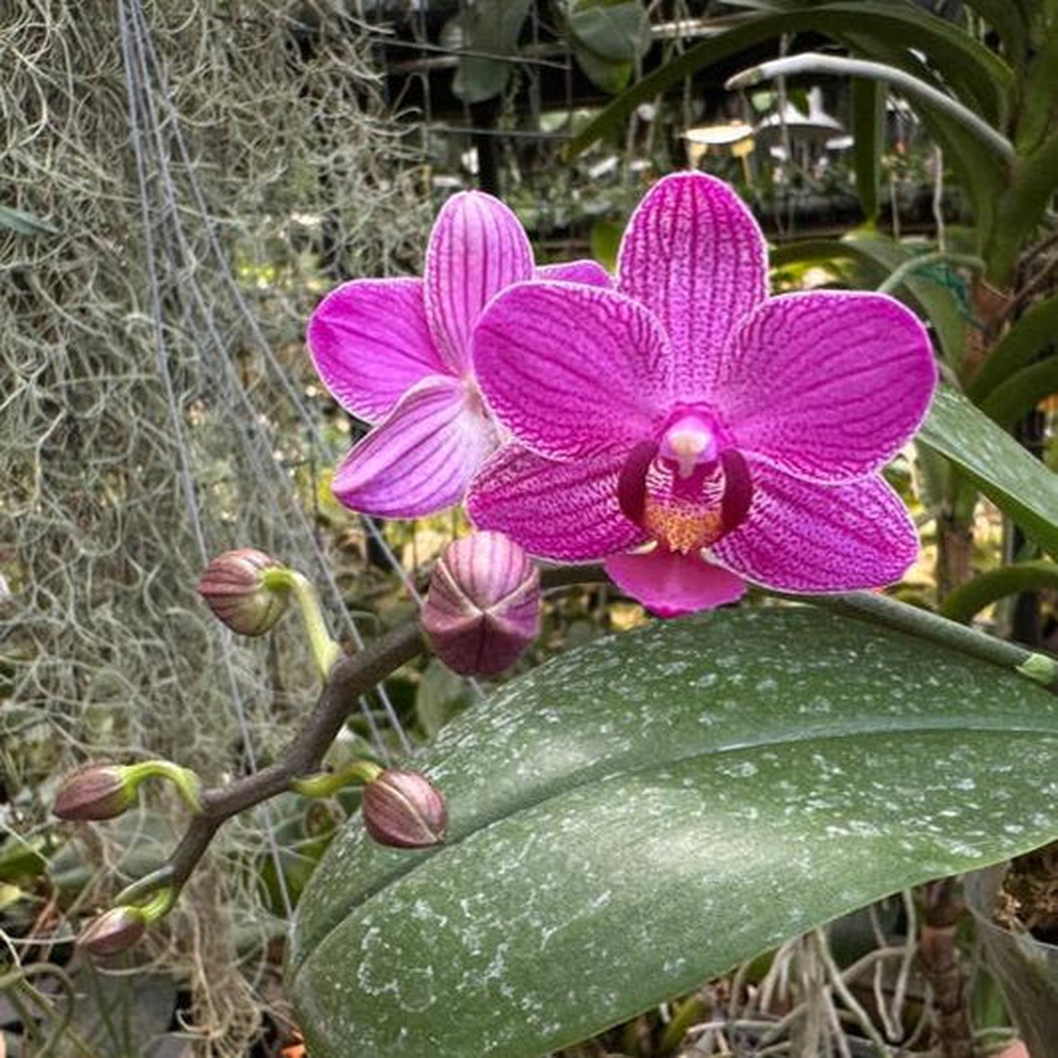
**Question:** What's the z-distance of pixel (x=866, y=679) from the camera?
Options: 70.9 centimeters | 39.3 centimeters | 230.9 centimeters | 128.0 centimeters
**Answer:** 39.3 centimeters

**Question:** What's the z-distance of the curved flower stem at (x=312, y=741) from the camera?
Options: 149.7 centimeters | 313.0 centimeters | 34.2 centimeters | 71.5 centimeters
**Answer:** 34.2 centimeters

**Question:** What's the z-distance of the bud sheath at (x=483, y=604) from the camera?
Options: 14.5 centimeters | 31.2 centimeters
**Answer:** 31.2 centimeters

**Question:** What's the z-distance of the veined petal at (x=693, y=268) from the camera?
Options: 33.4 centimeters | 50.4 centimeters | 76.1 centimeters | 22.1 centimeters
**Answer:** 33.4 centimeters

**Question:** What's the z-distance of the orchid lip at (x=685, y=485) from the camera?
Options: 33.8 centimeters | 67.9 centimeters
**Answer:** 33.8 centimeters

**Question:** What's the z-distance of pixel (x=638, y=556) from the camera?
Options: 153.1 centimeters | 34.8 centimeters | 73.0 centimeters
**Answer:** 34.8 centimeters

